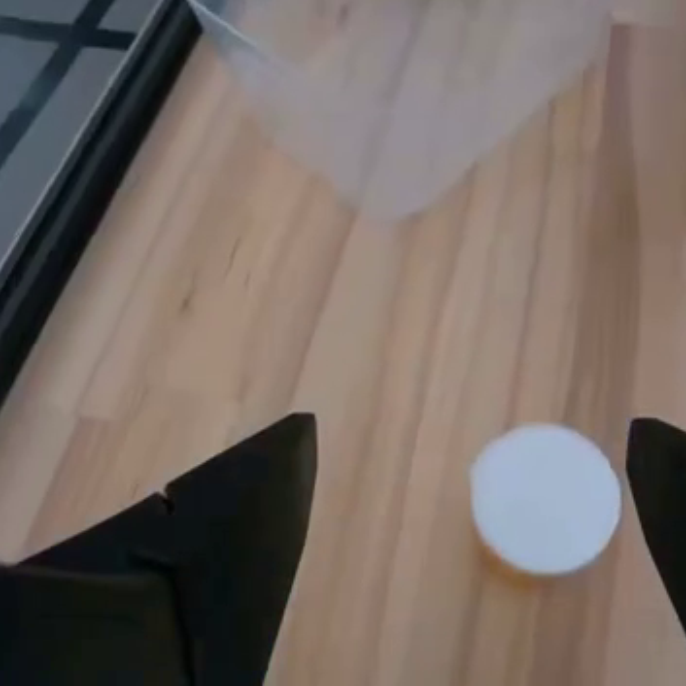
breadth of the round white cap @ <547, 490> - 4.4 cm
